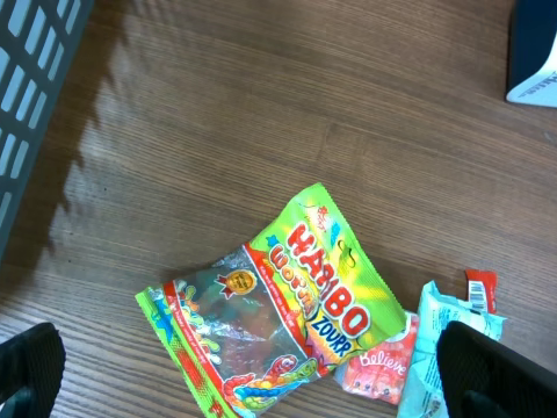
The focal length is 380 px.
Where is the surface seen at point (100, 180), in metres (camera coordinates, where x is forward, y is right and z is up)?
(0.303, -0.148, 0.024)

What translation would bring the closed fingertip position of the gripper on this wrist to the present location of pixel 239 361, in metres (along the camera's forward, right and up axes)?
(0.186, -0.022, -0.081)

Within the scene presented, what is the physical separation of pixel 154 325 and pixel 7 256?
0.132 meters

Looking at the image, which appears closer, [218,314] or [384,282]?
[218,314]

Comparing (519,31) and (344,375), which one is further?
(519,31)

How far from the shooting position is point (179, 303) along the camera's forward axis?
0.934 ft

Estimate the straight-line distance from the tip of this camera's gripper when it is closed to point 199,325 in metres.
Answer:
0.201

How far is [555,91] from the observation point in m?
0.353

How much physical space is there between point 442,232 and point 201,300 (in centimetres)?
22.8

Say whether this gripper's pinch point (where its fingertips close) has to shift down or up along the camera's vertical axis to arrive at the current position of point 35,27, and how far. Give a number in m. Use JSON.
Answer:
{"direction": "up", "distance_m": 0.140}

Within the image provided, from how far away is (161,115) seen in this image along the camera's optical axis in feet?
1.035

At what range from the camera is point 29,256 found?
28.9cm

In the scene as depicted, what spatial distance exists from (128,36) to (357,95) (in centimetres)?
20.9

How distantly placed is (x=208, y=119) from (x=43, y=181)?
0.477ft

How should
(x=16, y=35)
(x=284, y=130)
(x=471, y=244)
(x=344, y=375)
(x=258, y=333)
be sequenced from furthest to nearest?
1. (x=471, y=244)
2. (x=284, y=130)
3. (x=344, y=375)
4. (x=258, y=333)
5. (x=16, y=35)

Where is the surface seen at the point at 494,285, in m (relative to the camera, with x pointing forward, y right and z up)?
(0.363, 0.201, -0.071)

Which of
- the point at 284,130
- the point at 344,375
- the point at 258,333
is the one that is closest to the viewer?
the point at 258,333

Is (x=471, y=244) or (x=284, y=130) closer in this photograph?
(x=284, y=130)

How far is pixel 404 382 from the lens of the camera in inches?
12.40

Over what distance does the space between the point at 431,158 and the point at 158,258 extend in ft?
0.861

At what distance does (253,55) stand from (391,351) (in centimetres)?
27.7

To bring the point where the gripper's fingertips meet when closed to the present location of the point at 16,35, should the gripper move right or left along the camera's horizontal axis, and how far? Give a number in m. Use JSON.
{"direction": "left", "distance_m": 0.134}

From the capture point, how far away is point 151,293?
11.62 inches

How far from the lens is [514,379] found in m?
0.072

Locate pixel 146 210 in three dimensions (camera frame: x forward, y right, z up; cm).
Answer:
(30.9, -11.1, -0.1)

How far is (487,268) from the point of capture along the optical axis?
1.196 feet

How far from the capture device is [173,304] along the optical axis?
28.6cm
